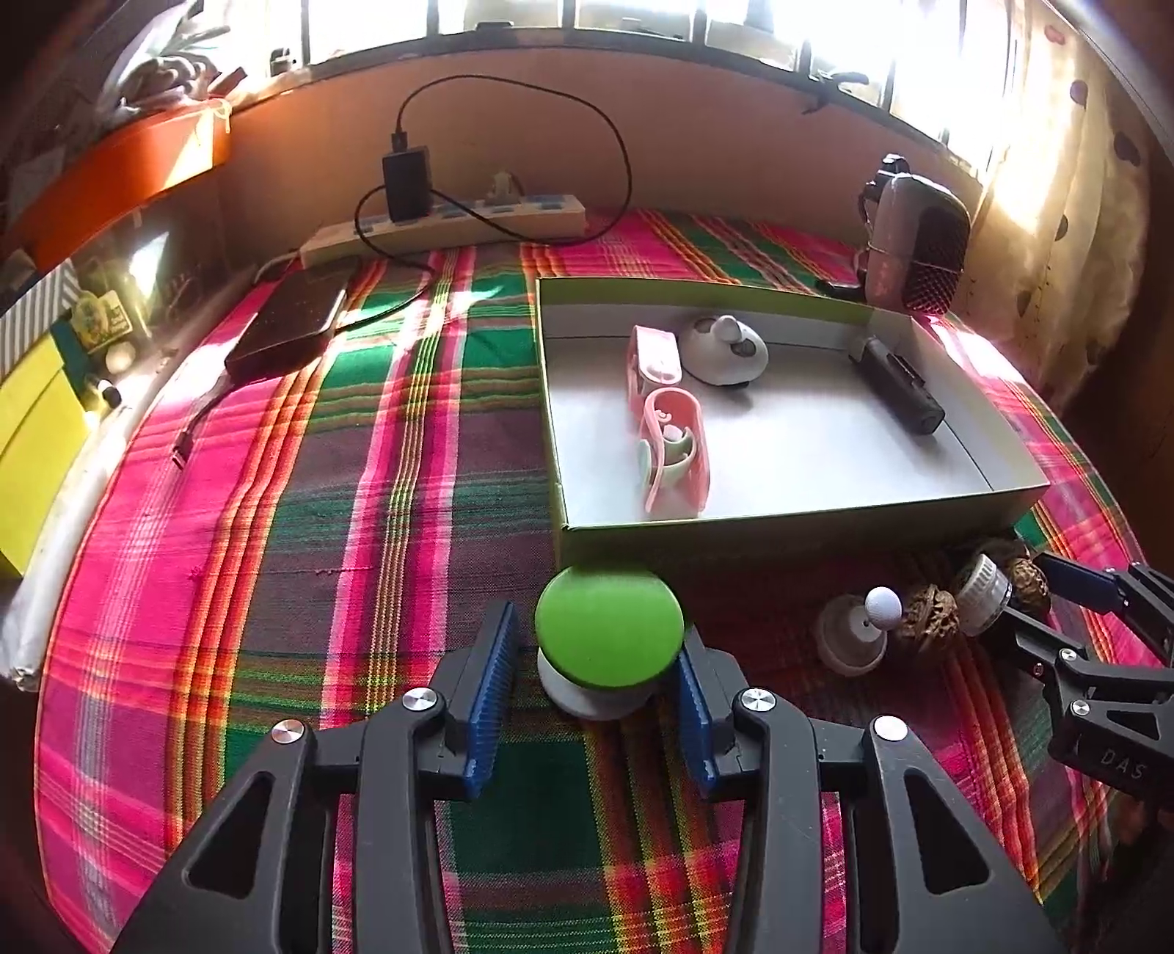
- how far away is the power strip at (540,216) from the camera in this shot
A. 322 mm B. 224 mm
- A. 322 mm
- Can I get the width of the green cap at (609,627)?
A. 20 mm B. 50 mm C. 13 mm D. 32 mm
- D. 32 mm
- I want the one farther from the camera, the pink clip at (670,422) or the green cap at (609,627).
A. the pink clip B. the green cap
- A. the pink clip
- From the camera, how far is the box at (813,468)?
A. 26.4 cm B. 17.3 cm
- B. 17.3 cm
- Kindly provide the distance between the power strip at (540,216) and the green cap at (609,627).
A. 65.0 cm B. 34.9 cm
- B. 34.9 cm
